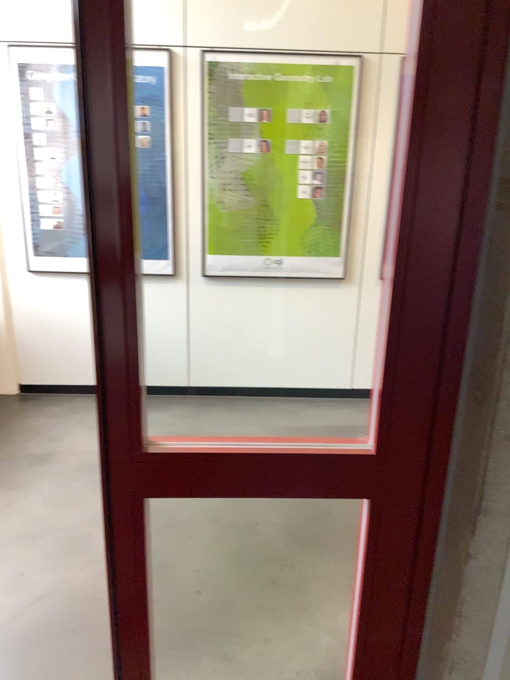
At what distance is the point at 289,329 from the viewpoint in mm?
3766

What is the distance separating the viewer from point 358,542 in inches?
41.7

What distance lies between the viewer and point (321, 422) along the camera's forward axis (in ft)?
12.1

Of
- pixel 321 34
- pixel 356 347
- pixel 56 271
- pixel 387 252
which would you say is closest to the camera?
pixel 387 252

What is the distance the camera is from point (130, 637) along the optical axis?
1100 millimetres

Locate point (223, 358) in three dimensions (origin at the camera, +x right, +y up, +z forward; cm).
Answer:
(-21, -17, 378)

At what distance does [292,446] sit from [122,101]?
615mm

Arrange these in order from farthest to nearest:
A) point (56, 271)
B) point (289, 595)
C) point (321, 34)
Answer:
point (56, 271) → point (321, 34) → point (289, 595)

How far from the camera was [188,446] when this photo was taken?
1.00 m

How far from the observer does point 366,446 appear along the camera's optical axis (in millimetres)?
1006

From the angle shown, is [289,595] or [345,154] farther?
[345,154]

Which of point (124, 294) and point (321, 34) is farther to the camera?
point (321, 34)

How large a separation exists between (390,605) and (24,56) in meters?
3.34

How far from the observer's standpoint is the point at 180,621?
2.01m

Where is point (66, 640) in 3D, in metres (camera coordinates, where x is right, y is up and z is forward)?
(-0.63, -1.04, 1.92)

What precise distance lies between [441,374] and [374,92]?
9.14 ft

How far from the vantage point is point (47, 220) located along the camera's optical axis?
3.46 metres

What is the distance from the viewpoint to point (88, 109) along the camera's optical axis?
33.6 inches

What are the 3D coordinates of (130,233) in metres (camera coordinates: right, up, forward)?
(-0.19, 0.15, 0.88)

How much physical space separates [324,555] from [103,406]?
1.72 meters

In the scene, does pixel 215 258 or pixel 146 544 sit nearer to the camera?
pixel 146 544

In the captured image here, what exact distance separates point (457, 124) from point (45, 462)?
2.76 m

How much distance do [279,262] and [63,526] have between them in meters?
1.97
